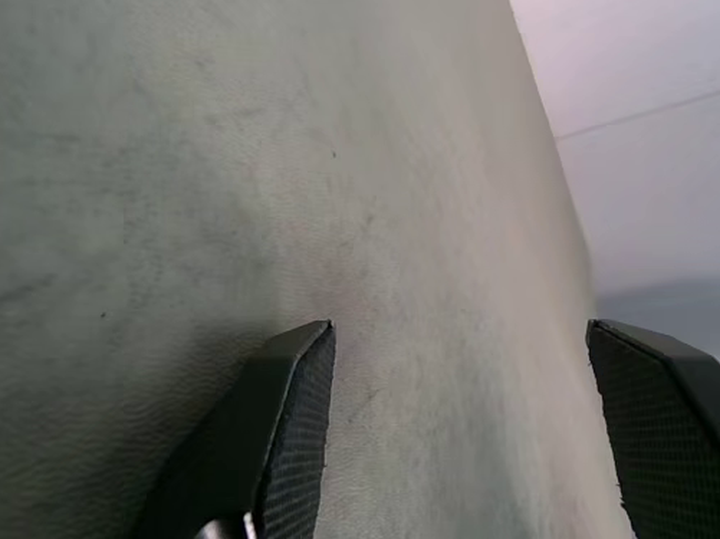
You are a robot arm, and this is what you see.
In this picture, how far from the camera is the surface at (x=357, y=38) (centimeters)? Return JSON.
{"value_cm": 18.2}

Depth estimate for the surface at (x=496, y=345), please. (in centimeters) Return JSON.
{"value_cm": 25.2}

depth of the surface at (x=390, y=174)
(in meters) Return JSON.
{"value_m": 0.181}

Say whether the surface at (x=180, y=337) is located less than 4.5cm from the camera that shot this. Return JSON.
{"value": false}

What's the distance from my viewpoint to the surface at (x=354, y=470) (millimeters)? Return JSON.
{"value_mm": 118}

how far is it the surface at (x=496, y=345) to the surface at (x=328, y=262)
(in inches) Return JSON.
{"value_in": 5.7}

